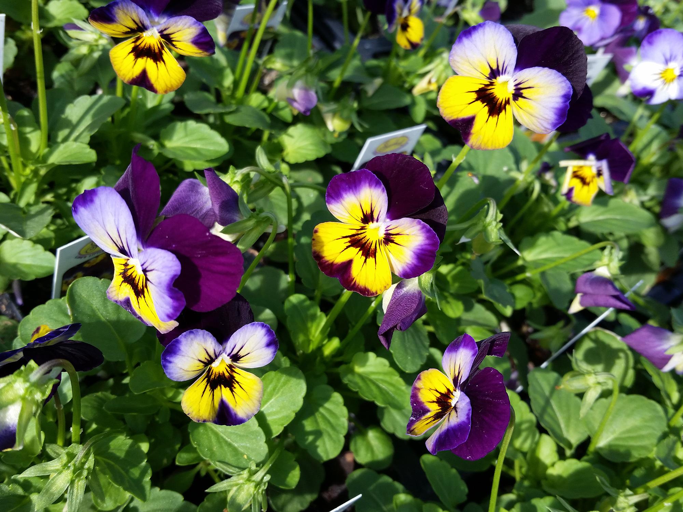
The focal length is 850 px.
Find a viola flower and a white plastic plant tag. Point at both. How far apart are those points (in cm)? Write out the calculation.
Viola flower: pixel (156, 250), depth ≈ 18.0 cm
White plastic plant tag: pixel (389, 144), depth ≈ 27.4 cm
Offset in the image plane ≈ 6.4 cm
Depth offset = 27.4 − 18.0 = 9.4 cm
Straight-line distance = √(offset in the image plane² + depth offset²) = √(6.4² + 9.4²) = 11.4 cm
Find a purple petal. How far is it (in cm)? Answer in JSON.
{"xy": [200, 261], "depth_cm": 18.6}
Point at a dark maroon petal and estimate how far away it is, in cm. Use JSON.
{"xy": [213, 321], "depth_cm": 19.9}
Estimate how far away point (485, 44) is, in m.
0.208
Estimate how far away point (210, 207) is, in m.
0.204
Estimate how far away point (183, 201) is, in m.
0.203
